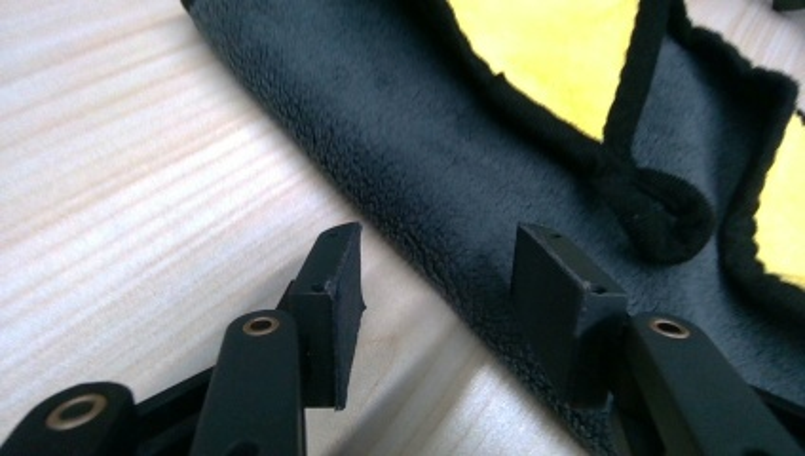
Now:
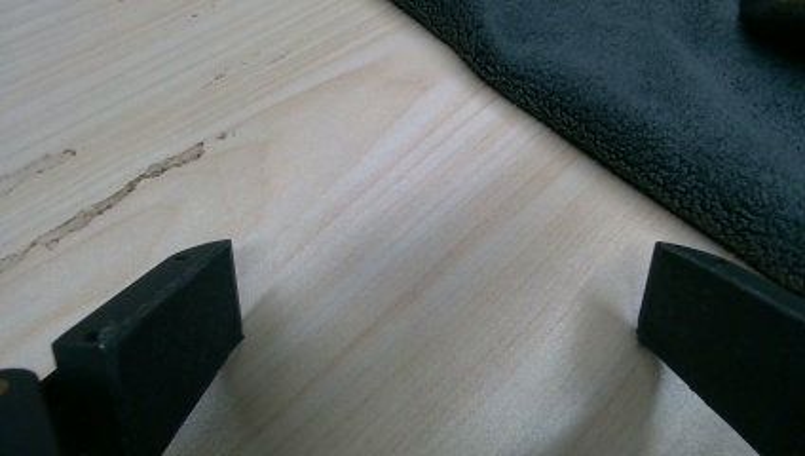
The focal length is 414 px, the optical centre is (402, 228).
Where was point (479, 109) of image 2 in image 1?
out of view
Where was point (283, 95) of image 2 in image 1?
out of view
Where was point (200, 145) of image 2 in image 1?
out of view
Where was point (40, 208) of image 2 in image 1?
out of view
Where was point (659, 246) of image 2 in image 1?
on the gripper
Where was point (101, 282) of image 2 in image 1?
out of view
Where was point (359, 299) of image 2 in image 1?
out of view
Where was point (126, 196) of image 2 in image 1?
out of view
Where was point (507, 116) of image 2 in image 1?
out of view
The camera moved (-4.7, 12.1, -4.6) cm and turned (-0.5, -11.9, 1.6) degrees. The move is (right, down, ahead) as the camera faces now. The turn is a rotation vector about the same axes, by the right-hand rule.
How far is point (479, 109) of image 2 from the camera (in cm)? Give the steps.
Match in image 1: out of view, so can't triangulate
Depth by eye ≈ 12.7 cm
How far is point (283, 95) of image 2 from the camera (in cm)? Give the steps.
Match in image 1: out of view, so can't triangulate
Depth by eye ≈ 13.0 cm
